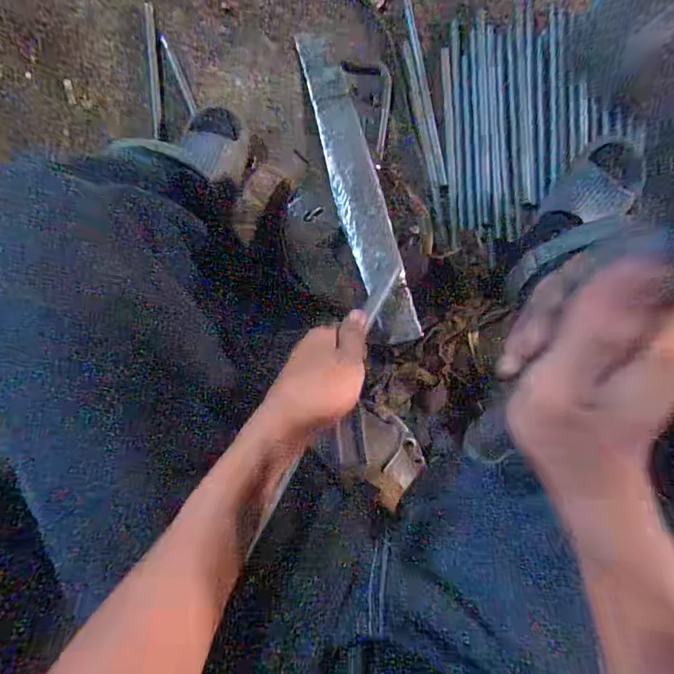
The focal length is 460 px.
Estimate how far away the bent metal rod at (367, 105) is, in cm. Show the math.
Edges: (346, 61), (381, 163)
True size ≈ 18.0 cm
Size in the image = √((381 − 346)² + (163 − 61)²) = 108 px
Distance = focal length × true size / size in the image = 460 × 18.0 / 108 = 76.7 cm
